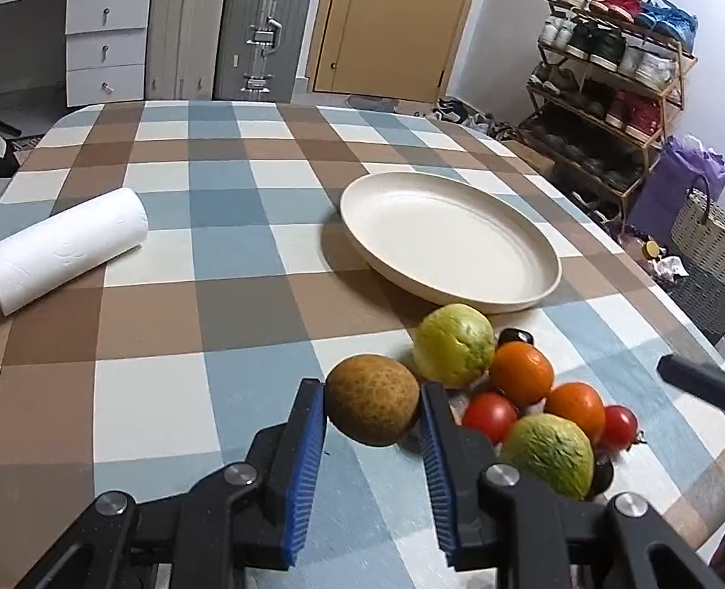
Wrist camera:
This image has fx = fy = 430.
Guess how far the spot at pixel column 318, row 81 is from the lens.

About 2.24 m from the camera.

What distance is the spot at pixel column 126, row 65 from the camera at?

Maybe 1.36 m.

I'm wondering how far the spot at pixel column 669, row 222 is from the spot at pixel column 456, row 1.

Looks like 1.87 m.

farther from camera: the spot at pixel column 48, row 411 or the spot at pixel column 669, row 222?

the spot at pixel column 669, row 222

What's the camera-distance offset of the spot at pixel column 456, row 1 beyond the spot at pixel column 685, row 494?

1.92 m more distance.

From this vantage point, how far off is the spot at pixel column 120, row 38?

That's 1.26 m.

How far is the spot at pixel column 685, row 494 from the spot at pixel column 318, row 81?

Close to 2.49 m.

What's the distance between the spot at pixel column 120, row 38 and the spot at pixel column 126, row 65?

Roughly 0.12 m.

